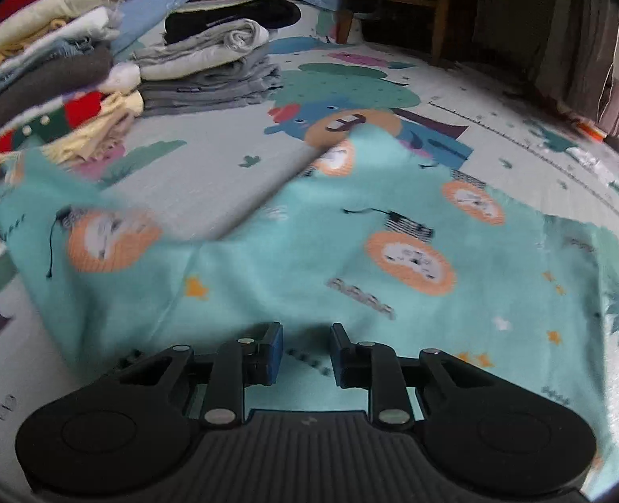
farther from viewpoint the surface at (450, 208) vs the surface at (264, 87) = The surface at (264, 87).
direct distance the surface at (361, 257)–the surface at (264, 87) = 350 mm.
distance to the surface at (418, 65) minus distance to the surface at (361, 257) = 522 mm.
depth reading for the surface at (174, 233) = 227 mm.
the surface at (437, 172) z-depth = 287 mm.
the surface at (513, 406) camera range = 51 mm.
